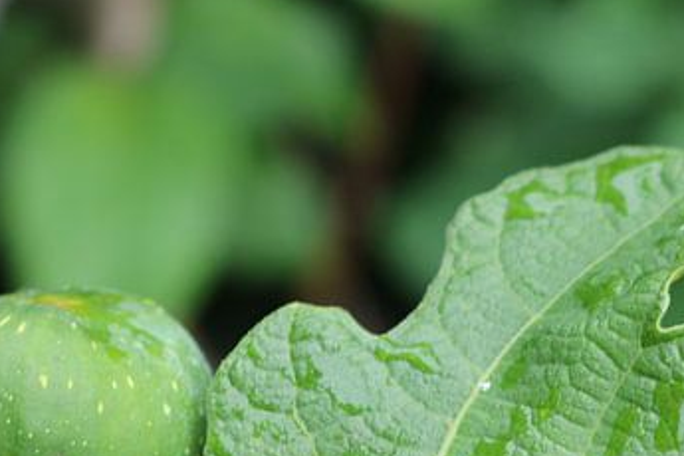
Prompt: Measure the width of the green leaf at pixel (119, 185) from the image. (in cm)
Response: 5.6 cm

Prompt: What distance is there between the green fig at pixel (52, 443) and the green leaf at pixel (119, 185), in cm?
Response: 35.0 cm

